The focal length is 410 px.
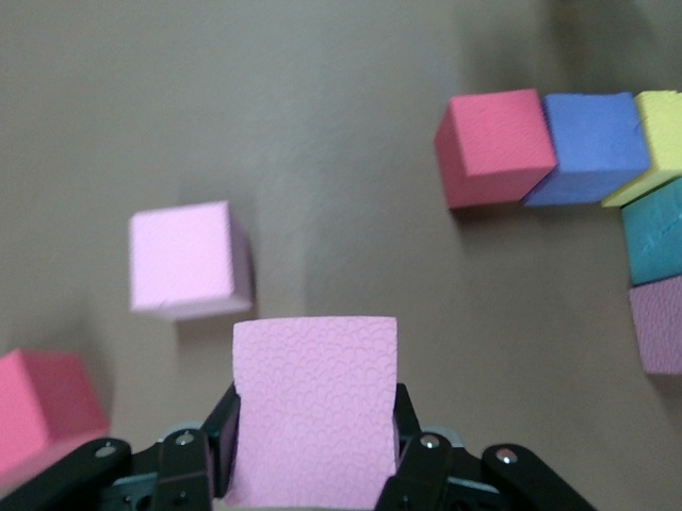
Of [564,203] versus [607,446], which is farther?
[564,203]

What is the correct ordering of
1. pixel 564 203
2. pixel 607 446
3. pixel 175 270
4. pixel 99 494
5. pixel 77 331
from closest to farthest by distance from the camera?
pixel 99 494
pixel 175 270
pixel 607 446
pixel 77 331
pixel 564 203

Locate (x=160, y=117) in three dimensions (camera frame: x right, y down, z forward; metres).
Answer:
(-0.154, -0.120, 0.343)

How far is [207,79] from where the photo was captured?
0.35 meters

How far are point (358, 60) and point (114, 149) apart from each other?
21.8 cm

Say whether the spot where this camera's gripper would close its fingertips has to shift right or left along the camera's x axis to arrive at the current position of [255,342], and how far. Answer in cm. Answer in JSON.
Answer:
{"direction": "left", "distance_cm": 2.1}

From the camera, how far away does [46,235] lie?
12.54 inches

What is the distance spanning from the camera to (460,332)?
29.9 centimetres

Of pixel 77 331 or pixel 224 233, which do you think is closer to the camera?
pixel 224 233

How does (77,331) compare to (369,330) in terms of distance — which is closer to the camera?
(369,330)

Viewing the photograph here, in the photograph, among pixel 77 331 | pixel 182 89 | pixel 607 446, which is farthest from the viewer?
pixel 182 89

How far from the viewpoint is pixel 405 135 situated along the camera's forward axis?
338mm

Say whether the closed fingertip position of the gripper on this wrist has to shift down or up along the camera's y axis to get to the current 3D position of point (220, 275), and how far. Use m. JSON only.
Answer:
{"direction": "up", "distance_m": 0.053}

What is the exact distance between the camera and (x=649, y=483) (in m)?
0.28

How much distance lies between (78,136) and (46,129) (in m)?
0.03

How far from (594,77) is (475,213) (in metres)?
0.17

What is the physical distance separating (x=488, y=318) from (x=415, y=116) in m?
0.17

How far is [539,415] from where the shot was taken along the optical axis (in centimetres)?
28.5

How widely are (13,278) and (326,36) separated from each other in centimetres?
32.0

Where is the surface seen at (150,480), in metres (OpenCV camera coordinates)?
(-0.049, 0.056, 0.103)

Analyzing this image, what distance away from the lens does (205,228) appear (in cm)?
25.3

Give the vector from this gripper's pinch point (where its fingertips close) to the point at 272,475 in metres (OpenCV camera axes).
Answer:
(-0.012, 0.004, -0.038)

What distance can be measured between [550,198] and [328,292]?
18.2cm

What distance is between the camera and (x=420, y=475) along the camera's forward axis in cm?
9.7

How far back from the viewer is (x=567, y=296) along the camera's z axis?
1.003 feet

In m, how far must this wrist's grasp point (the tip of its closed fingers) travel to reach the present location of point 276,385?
0.04

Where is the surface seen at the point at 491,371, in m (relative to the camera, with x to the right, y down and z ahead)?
(0.105, 0.079, 0.293)
